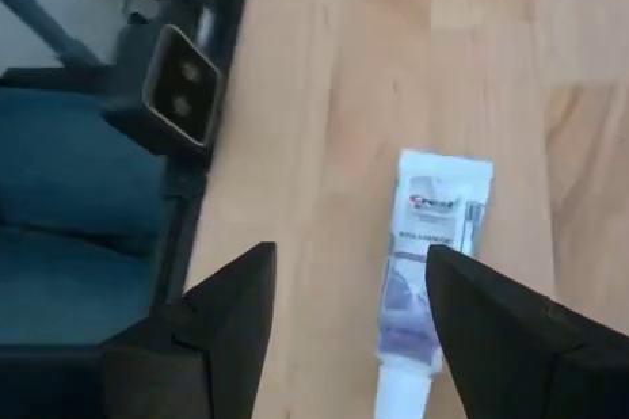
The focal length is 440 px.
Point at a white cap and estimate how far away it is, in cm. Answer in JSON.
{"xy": [401, 385], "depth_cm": 14.0}
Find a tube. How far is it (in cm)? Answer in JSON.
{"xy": [445, 182], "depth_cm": 17.3}
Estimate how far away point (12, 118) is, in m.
0.375
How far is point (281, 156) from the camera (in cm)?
20.6
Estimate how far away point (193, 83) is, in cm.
19.9
